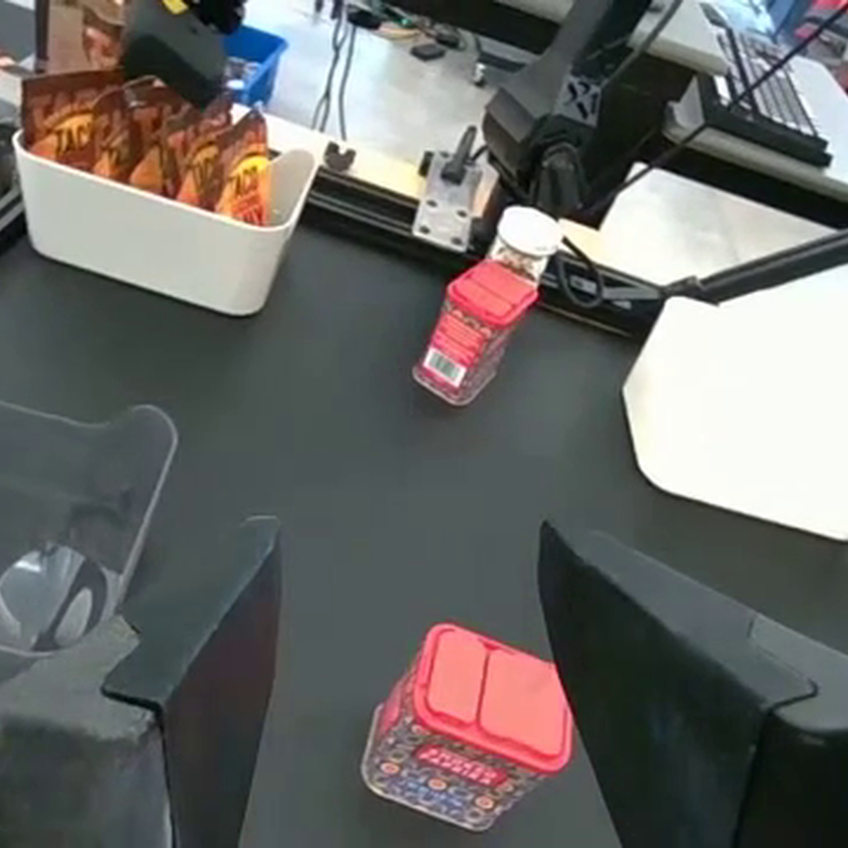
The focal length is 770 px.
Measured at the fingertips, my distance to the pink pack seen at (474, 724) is 22 cm.
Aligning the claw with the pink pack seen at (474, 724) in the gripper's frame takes 4 cm to the right and 15 cm down.
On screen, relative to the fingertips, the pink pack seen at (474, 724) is lower.
